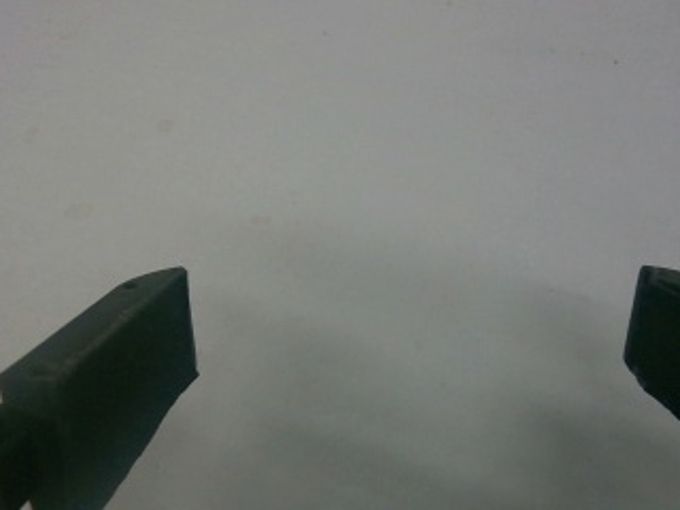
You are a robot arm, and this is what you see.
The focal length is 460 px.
Given 20 centimetres, is the spot at <557, 449> nearer the camera than that?
Options: No | Yes
Yes
Estimate the camera's range to the spot at <379, 270>.
Options: 13.6 centimetres | 9.6 centimetres | 4.8 centimetres | 6.8 centimetres
13.6 centimetres
Depth comparison between the spot at <355, 307> and the spot at <122, 90>: which is farther?
Options: the spot at <122, 90> | the spot at <355, 307>
the spot at <122, 90>
The spot at <661, 347> and the spot at <366, 381>: how much farther off is the second one?
Options: 2.2 centimetres | 1.2 centimetres | 0.7 centimetres | 3.9 centimetres
3.9 centimetres
Measure the straight-line distance from the spot at <557, 449> to the spot at <353, 309>.
Options: 2.2 centimetres | 4.3 centimetres | 6.1 centimetres | 3.1 centimetres
6.1 centimetres
What's the distance from my viewpoint to the spot at <353, 309>?
Options: 12.9 centimetres | 7.8 centimetres
12.9 centimetres
